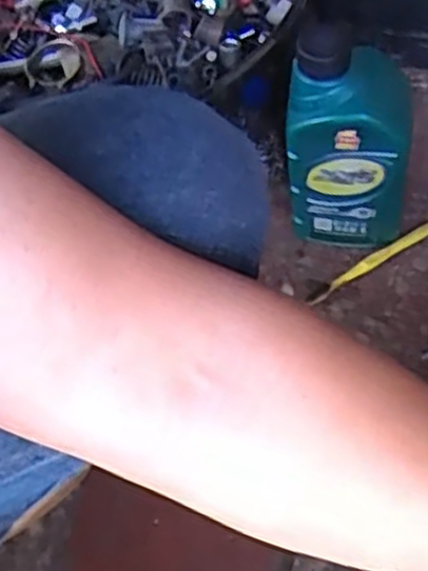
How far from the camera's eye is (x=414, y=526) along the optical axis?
302 millimetres

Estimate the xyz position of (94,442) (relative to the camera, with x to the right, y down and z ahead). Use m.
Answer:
(-0.040, 0.054, 0.288)

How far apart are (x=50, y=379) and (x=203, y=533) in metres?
0.369

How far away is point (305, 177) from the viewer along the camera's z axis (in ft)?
2.072

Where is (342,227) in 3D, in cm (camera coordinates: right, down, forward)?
(11.1, -5.1, 67.3)

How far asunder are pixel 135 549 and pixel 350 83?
0.378 metres

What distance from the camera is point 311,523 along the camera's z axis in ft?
0.979

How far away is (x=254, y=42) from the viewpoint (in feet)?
2.213

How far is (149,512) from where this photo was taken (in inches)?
24.14

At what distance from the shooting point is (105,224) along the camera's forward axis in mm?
271

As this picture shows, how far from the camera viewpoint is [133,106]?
335 millimetres

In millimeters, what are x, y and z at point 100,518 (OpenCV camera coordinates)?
(-81, 173, 624)

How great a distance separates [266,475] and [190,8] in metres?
0.508

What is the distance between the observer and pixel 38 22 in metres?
0.708

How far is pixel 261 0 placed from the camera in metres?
0.726

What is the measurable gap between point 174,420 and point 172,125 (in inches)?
4.81
